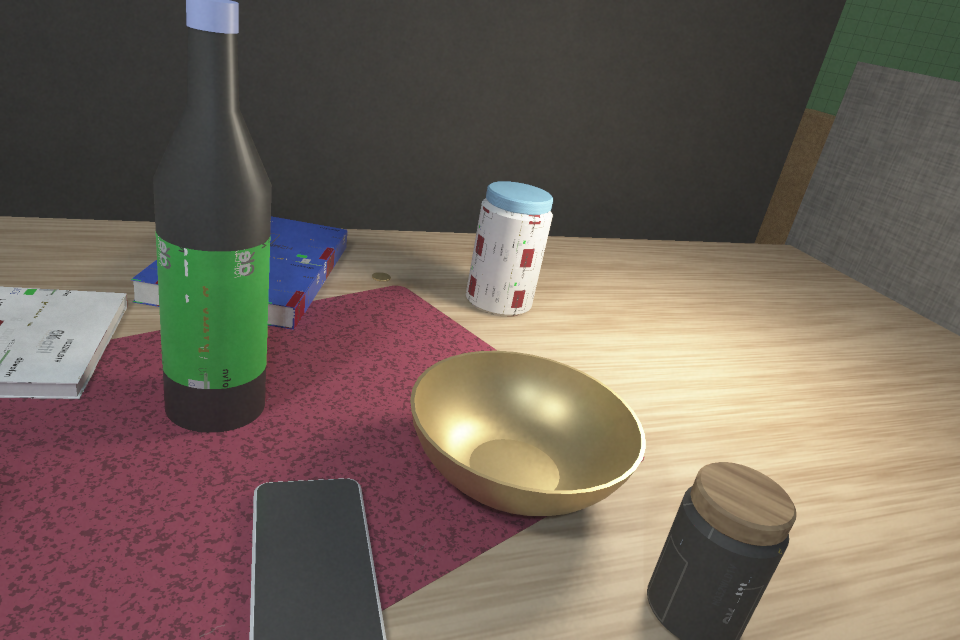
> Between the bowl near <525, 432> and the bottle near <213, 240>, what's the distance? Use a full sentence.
The direct distance between the bowl near <525, 432> and the bottle near <213, 240> works out to 29.1 cm.
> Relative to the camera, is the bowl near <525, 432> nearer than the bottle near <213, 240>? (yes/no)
No.
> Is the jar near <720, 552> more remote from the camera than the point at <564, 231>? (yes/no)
No.
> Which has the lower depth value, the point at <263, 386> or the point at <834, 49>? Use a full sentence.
Out of the point at <263, 386> and the point at <834, 49>, closest to the camera is the point at <263, 386>.
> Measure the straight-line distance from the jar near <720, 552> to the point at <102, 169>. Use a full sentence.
The actual distance between the jar near <720, 552> and the point at <102, 169> is close to 88.6 cm.
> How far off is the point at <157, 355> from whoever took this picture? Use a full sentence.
In camera coordinates, the point at <157, 355> has a depth of 58.9 cm.
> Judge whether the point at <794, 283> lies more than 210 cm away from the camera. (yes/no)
No.
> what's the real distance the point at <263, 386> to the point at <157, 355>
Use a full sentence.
As the crow flies, the point at <263, 386> to the point at <157, 355> is 12.6 cm.
